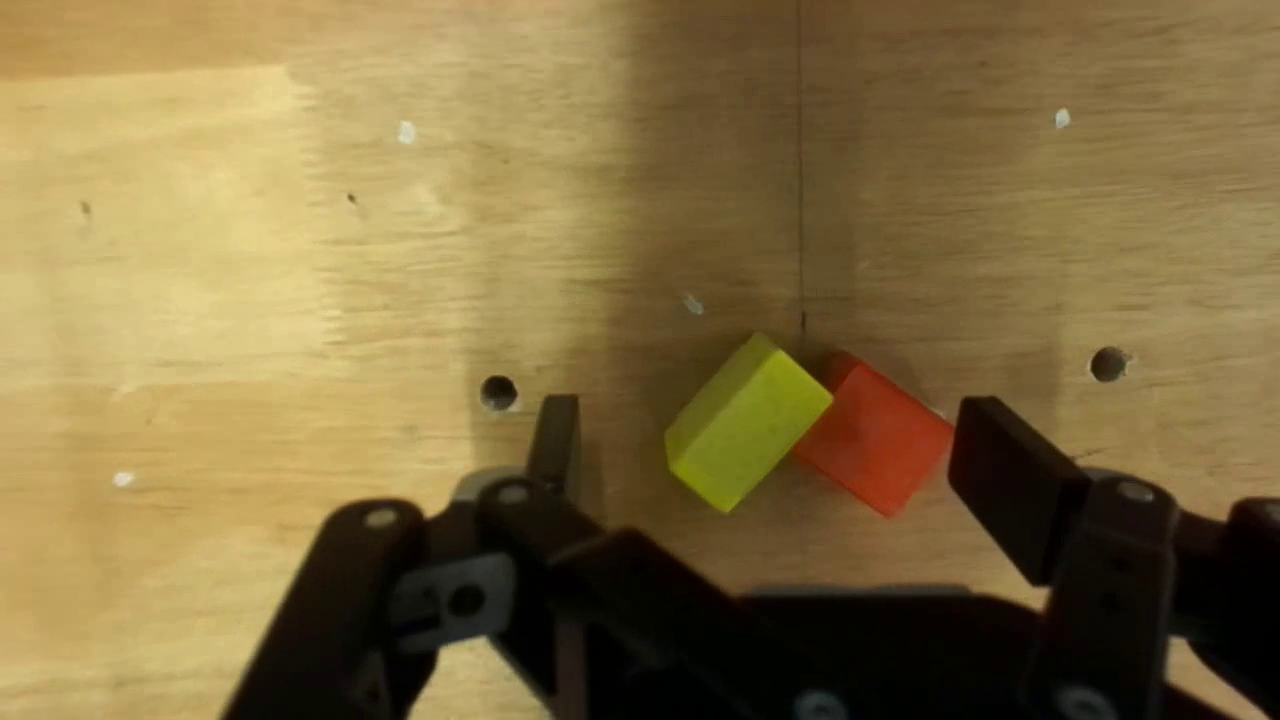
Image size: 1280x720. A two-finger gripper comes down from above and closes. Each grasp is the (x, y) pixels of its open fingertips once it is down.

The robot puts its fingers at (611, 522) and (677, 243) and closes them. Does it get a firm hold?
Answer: No

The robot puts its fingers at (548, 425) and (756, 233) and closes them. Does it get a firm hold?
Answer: No

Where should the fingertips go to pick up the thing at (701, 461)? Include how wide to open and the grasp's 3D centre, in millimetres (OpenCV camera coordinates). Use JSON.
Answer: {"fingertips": [[676, 354], [797, 463]], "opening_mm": 42, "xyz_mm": [24, 12, 185]}

